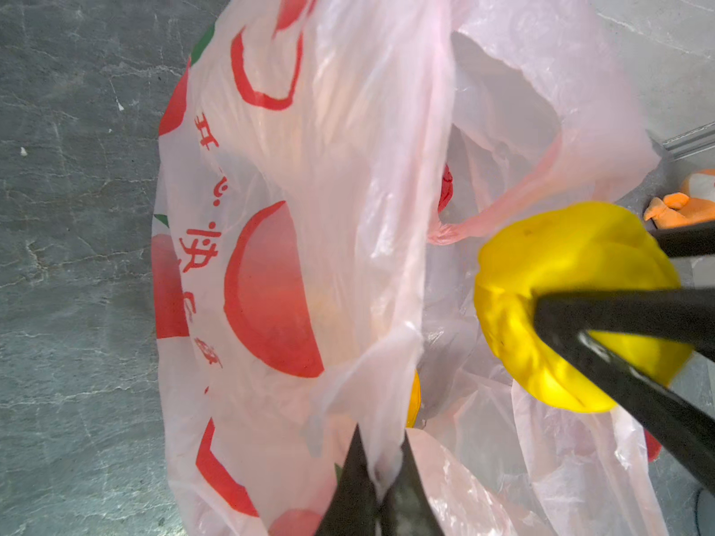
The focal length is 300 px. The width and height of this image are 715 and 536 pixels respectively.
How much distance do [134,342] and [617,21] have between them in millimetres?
665

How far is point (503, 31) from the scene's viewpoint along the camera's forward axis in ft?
0.340

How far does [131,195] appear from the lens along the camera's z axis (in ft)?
0.644

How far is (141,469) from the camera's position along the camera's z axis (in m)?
0.182

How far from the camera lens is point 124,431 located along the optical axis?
18.1 cm

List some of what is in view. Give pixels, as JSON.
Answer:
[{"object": "small yellow fruit", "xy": [568, 277]}]

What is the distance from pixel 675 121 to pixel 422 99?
0.845 meters

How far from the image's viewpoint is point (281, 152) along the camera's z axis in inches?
3.45

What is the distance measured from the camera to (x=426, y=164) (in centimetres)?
5.9

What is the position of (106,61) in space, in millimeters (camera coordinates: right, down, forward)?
(-159, -124, 200)

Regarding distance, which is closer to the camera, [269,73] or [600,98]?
[269,73]

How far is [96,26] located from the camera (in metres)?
0.200

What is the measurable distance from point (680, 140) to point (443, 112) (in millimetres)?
879

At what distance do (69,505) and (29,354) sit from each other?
0.076 meters

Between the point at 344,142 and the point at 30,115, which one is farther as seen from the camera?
the point at 30,115

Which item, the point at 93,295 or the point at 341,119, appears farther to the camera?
the point at 93,295

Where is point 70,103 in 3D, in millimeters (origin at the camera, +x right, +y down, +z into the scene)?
(-171, -93, 190)

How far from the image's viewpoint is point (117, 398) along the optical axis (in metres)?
0.182
